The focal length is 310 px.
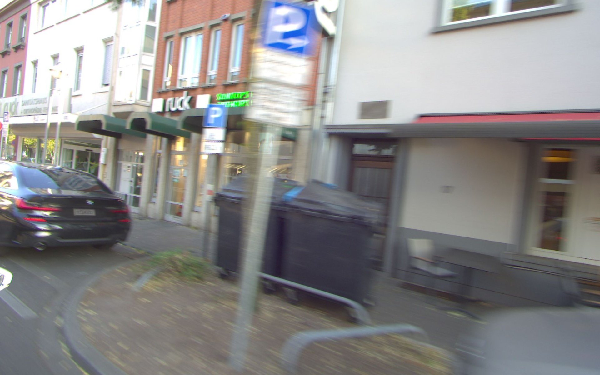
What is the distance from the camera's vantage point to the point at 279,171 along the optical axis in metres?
16.1

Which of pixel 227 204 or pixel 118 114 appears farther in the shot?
pixel 118 114

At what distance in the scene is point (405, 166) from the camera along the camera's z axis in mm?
5911

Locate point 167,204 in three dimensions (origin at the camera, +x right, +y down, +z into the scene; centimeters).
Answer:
(-428, 27, 987)

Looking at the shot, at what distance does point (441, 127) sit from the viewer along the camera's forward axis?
3.82 meters

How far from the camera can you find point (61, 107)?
32.4 ft

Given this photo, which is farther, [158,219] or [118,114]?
[118,114]

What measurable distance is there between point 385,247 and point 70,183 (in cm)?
575

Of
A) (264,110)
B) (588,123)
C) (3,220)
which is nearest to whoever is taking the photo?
(264,110)

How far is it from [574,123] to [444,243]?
9.32 ft

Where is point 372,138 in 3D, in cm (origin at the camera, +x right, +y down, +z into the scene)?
(149, -116, 646)

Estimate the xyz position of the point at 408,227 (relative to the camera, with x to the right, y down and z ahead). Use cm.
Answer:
(204, 57, 588)

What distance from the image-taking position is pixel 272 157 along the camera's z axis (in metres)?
7.71

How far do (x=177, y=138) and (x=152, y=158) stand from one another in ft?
3.74

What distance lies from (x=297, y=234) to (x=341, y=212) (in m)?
0.67

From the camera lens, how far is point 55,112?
11.5 metres

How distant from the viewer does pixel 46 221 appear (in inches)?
174

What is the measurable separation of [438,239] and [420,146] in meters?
1.69

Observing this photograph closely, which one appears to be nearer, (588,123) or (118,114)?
(588,123)

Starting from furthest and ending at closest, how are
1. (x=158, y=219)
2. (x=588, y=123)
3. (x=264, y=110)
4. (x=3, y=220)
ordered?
(x=158, y=219), (x=3, y=220), (x=588, y=123), (x=264, y=110)

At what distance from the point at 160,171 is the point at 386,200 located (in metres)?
7.17

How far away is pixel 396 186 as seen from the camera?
20.2 ft

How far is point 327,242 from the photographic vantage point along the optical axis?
148 inches
